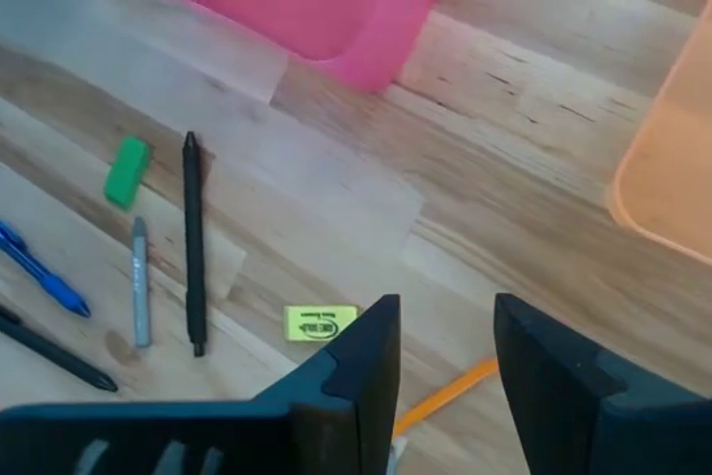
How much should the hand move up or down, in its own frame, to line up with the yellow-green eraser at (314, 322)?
Down 8.0 centimeters
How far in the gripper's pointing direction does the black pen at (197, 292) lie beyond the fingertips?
14.9 centimeters
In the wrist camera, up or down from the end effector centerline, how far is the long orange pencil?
Down 9.3 centimeters
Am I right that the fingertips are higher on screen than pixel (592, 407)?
Yep
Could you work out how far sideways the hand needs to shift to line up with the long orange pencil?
Right 2.8 centimeters
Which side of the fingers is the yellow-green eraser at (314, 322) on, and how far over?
Left 6.9 centimeters
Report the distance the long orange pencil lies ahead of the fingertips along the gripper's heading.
9.7 centimeters
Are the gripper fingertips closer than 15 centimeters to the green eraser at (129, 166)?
Nope
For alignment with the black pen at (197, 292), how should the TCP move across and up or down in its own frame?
Left 15.0 centimeters, down 7.3 centimeters
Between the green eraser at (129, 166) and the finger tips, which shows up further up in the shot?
The green eraser at (129, 166)
